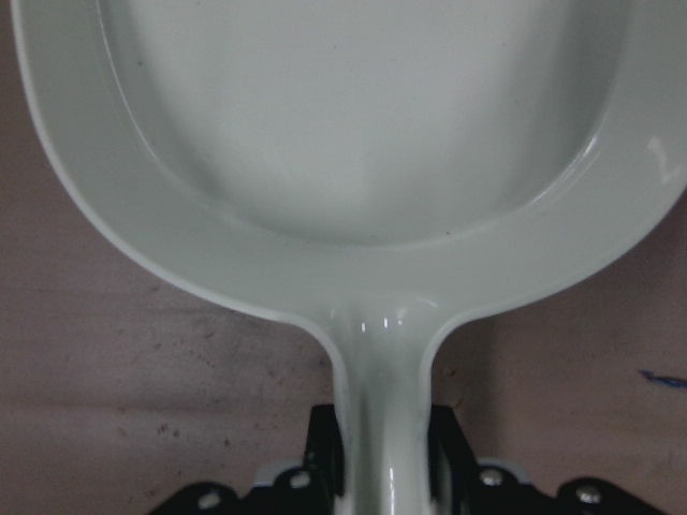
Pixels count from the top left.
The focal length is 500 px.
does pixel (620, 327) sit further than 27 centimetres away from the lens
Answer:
no
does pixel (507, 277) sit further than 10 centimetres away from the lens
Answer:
yes
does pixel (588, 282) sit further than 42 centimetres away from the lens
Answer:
no
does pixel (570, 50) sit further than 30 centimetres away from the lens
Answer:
no
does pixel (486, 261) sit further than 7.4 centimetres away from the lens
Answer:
yes
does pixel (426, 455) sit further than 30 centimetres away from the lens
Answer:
no
